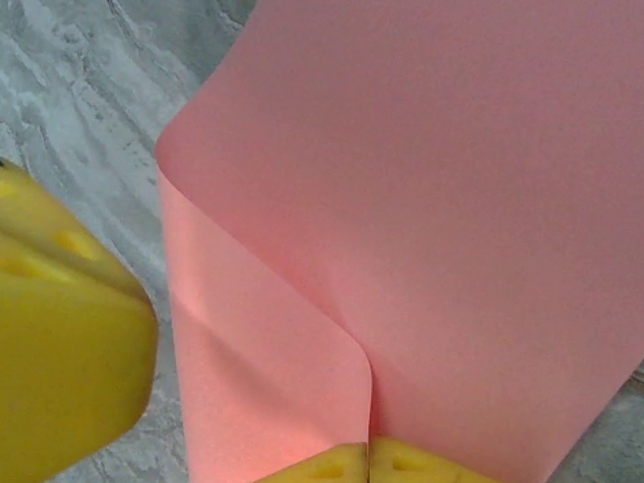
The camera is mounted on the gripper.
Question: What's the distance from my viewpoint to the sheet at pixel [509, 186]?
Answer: 84mm

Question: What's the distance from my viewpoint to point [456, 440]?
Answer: 86mm

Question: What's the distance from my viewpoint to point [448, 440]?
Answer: 87mm

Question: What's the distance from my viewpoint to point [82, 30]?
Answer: 151mm

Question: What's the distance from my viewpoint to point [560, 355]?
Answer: 78mm

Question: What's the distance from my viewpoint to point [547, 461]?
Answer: 78mm

